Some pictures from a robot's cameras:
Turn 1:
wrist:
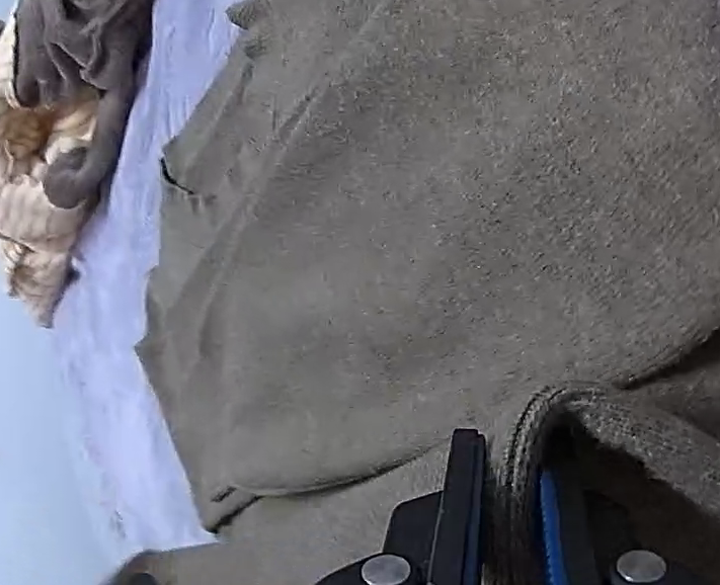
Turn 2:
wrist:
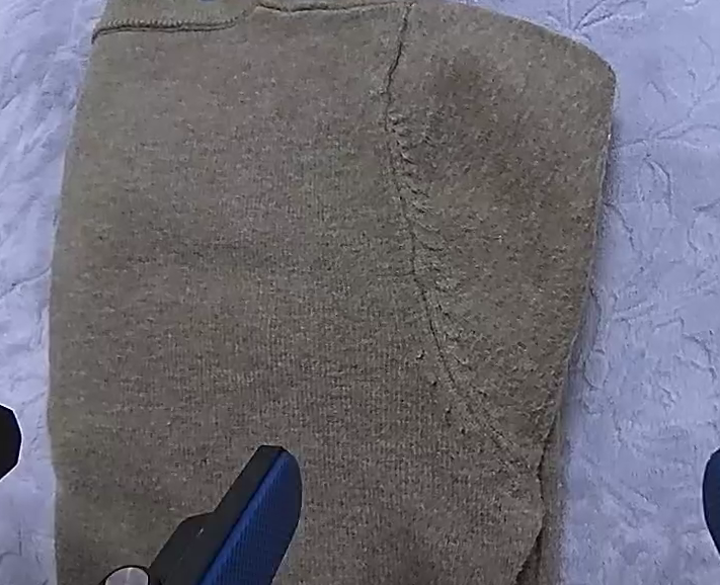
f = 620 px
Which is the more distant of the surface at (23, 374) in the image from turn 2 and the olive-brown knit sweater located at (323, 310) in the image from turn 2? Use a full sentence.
Between the surface at (23, 374) in the image from turn 2 and the olive-brown knit sweater located at (323, 310) in the image from turn 2, the greater distance from the camera belongs to the surface at (23, 374) in the image from turn 2.
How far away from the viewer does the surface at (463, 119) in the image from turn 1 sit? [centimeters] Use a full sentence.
The image puts the surface at (463, 119) in the image from turn 1 at a depth of 16.5 centimeters.
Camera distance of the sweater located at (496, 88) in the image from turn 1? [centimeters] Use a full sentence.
The sweater located at (496, 88) in the image from turn 1 appears at a camera distance of 15.4 centimeters.
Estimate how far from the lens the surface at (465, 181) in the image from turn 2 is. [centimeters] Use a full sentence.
The camera depth at the surface at (465, 181) in the image from turn 2 is 19.2 centimeters.
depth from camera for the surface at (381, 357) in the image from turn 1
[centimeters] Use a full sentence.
The distance between the camera and the surface at (381, 357) in the image from turn 1 comes out to 20.6 centimeters.
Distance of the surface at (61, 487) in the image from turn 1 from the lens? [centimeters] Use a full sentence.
The surface at (61, 487) in the image from turn 1 lies at roughly 149.2 centimeters from the camera.
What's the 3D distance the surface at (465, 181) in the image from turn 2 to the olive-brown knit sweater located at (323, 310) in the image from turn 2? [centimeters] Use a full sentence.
distance from the surface at (465, 181) in the image from turn 2 to the olive-brown knit sweater located at (323, 310) in the image from turn 2 is roughly 6.0 centimeters
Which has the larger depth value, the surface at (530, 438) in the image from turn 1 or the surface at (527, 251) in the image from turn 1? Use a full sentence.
Between the surface at (530, 438) in the image from turn 1 and the surface at (527, 251) in the image from turn 1, the one lying at greater depth is the surface at (527, 251) in the image from turn 1.
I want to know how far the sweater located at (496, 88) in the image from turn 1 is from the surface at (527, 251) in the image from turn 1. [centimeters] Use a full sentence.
The actual distance between the sweater located at (496, 88) in the image from turn 1 and the surface at (527, 251) in the image from turn 1 is close to 4.4 centimeters.
